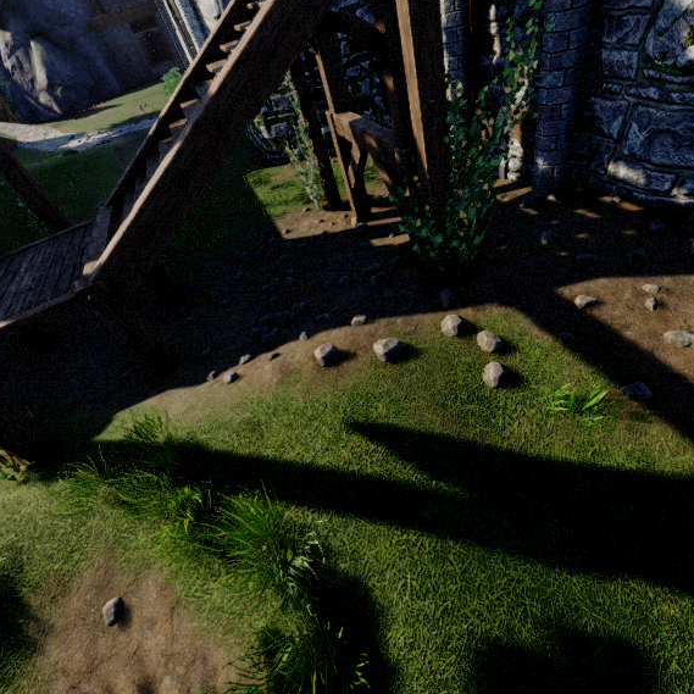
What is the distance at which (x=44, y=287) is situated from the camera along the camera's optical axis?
607 centimetres

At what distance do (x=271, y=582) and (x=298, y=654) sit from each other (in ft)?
2.24

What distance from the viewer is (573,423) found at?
3999 millimetres

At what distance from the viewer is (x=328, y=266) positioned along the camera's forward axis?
8349 mm

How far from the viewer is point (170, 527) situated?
370 centimetres

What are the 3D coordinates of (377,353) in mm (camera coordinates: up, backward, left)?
(-75, -4810, -389)

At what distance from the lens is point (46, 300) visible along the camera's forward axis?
5720 mm

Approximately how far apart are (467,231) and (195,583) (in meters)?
5.32

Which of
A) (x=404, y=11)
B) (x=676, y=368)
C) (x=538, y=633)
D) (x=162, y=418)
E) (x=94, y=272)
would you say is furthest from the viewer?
(x=94, y=272)

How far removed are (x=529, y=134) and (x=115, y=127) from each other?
103 feet

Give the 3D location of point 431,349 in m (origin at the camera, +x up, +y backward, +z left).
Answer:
(-0.03, -4.88, -1.07)

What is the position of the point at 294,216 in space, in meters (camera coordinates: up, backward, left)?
(3.75, -11.23, 1.48)

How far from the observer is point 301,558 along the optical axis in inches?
129

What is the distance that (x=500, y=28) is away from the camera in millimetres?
7313

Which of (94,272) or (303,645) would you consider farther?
(94,272)

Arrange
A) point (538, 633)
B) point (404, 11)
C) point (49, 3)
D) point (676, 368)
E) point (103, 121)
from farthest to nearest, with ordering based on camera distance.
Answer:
point (49, 3), point (103, 121), point (676, 368), point (404, 11), point (538, 633)

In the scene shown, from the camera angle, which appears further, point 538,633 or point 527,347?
point 527,347

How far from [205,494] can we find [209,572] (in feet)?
2.37

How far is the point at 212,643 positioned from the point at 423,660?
1814 millimetres

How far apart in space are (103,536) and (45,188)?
56.0 feet

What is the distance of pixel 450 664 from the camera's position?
287 centimetres

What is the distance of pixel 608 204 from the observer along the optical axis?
6.34 meters

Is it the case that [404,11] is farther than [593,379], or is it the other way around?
[593,379]
